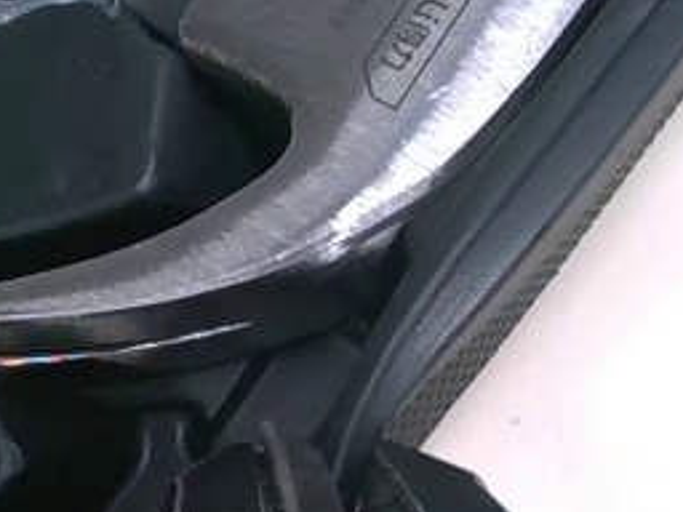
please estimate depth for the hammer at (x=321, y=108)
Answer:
~9.9 centimetres
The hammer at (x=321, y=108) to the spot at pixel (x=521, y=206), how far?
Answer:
~2.0 centimetres
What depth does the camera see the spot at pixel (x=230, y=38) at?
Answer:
~10.3 centimetres
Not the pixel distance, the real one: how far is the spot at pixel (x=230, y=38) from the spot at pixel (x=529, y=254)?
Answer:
~3.5 centimetres
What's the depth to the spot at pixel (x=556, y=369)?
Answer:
~10.7 centimetres
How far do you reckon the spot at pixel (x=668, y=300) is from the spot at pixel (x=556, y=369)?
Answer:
~1.3 centimetres
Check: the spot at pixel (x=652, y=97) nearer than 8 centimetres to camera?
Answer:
no
